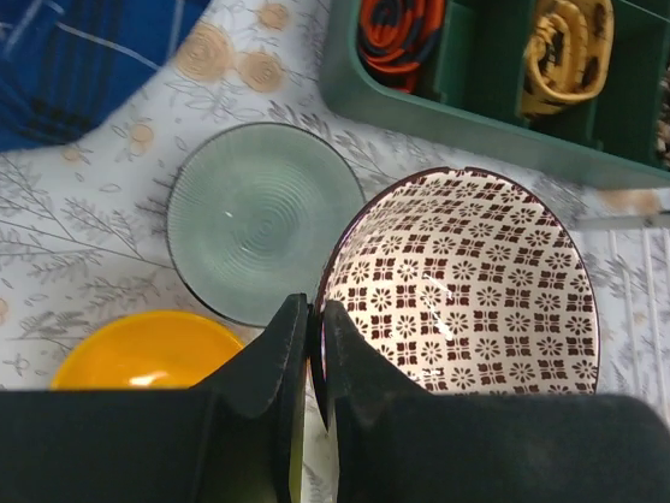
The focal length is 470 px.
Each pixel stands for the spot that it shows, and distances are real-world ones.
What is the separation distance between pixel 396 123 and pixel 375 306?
0.535 feet

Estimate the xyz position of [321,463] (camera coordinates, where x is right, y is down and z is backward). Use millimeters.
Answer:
(-9, 148, -327)

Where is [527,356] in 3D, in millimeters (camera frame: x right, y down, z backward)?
(77, 42, -191)

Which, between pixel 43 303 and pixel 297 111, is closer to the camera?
pixel 43 303

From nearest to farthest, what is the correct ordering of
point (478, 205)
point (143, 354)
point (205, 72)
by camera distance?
point (478, 205)
point (143, 354)
point (205, 72)

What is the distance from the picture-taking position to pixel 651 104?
340 millimetres

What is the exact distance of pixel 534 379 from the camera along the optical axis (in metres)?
0.186

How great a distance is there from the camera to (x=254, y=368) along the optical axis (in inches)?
3.49

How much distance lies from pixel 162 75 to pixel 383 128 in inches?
5.97

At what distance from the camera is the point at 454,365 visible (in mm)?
197

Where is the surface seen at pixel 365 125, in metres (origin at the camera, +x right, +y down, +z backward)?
(0.021, -0.089, -0.336)

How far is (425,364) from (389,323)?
0.076 ft

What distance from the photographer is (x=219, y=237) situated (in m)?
0.284

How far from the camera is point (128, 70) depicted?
0.261m

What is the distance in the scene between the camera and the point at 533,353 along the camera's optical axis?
0.623 ft

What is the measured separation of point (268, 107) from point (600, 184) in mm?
274

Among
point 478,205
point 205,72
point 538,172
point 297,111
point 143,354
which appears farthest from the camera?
point 538,172

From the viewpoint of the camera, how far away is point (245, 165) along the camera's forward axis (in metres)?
0.269

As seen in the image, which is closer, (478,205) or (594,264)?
(478,205)

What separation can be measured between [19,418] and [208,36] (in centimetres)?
31.2

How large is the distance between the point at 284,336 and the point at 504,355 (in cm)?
12.1

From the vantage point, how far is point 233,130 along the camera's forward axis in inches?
9.73

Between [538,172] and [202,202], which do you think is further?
[538,172]
